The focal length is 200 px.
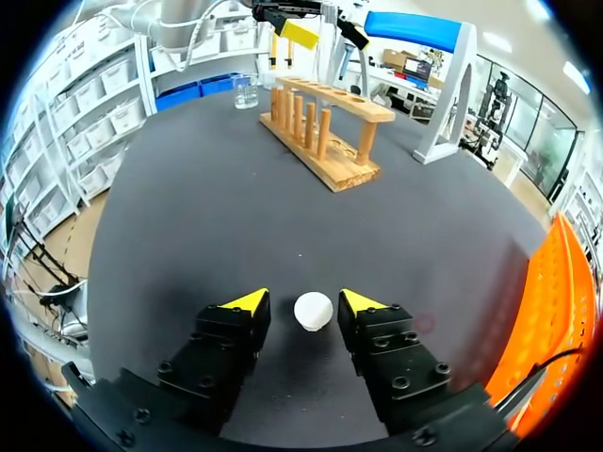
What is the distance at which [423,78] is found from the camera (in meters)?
1.45

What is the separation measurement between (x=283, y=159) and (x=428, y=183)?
200 mm

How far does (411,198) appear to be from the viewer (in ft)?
0.68

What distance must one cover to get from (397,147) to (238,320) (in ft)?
1.09

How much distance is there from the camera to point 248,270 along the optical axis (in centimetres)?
14.5

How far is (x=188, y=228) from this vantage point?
0.554 feet

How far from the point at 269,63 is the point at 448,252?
1.96m

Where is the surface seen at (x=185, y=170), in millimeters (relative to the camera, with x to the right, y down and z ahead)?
(-166, -68, 233)

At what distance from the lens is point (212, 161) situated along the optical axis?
9.71 inches

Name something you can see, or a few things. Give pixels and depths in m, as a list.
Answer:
- white stopper (313, 312): 0.101 m

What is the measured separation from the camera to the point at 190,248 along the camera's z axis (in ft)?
0.51

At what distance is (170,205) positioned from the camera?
189 millimetres

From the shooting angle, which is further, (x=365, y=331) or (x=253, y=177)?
(x=253, y=177)

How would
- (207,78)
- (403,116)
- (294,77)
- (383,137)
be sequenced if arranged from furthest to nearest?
(207,78)
(403,116)
(383,137)
(294,77)

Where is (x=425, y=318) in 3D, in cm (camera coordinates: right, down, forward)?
(9.2, 7.5, 11.8)

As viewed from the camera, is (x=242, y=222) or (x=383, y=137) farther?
(x=383, y=137)

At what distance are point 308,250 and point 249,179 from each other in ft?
0.38

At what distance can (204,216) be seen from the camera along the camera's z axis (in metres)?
0.18
